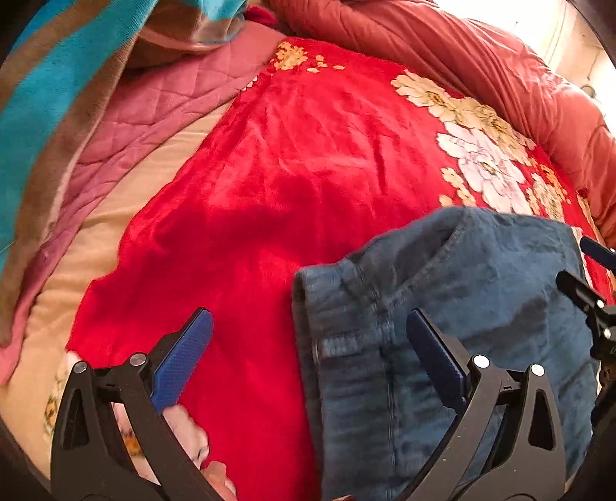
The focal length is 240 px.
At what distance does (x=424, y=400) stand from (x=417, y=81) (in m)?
0.433

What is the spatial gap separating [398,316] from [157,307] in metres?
0.127

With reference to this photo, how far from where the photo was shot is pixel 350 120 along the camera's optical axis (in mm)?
214

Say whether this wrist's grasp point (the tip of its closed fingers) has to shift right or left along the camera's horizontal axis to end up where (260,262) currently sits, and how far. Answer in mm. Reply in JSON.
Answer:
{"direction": "left", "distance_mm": 26}

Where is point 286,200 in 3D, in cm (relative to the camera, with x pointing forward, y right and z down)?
(14.2, -1.3, -2.8)

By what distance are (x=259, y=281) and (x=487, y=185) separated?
0.252 meters

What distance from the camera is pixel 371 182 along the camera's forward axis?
0.556 ft

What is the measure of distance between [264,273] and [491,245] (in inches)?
6.20

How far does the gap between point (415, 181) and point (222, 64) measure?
0.917ft

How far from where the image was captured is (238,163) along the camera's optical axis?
15.5 cm

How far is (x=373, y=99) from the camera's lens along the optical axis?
0.805 ft

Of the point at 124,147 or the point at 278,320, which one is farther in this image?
the point at 124,147

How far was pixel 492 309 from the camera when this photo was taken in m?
0.112

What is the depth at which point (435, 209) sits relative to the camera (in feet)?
0.559

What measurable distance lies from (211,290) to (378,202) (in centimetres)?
12.3

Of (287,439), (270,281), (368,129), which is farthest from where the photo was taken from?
(368,129)

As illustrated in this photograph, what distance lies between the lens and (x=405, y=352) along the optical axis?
0.340 feet

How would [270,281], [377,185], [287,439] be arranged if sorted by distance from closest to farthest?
[287,439] < [270,281] < [377,185]

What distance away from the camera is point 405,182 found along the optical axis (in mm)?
179

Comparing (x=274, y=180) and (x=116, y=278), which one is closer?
(x=116, y=278)

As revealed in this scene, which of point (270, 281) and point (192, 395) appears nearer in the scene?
point (192, 395)

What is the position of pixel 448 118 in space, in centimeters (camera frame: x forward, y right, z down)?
(25.8, 20.1, -18.1)

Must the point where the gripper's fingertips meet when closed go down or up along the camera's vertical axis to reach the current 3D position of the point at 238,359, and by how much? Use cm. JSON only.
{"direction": "down", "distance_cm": 2.0}

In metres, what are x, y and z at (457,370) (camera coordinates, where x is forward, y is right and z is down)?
(0.062, 0.052, 0.043)

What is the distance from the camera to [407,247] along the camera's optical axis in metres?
0.122

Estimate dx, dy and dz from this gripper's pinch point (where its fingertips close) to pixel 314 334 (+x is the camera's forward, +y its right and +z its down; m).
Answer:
(-0.022, 0.004, 0.008)

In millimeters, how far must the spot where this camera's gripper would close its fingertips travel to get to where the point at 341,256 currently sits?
36
